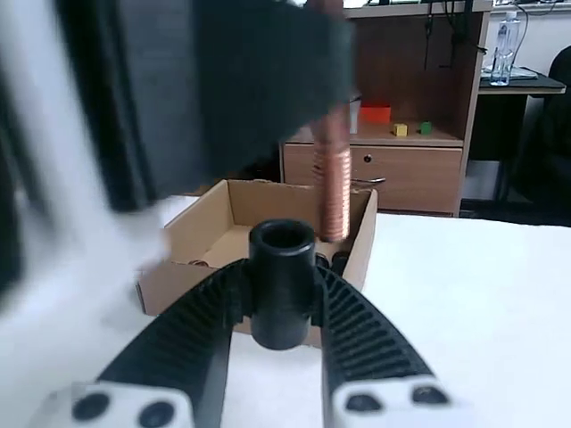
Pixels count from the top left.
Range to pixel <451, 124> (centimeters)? 131.2 cm.
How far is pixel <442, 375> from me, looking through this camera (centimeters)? 24.3 cm.
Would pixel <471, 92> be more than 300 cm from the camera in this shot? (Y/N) N.
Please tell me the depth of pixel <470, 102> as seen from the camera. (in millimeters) 1121 mm.
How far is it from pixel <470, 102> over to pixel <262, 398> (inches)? 43.6 in.
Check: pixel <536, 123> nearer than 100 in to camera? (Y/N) Y.
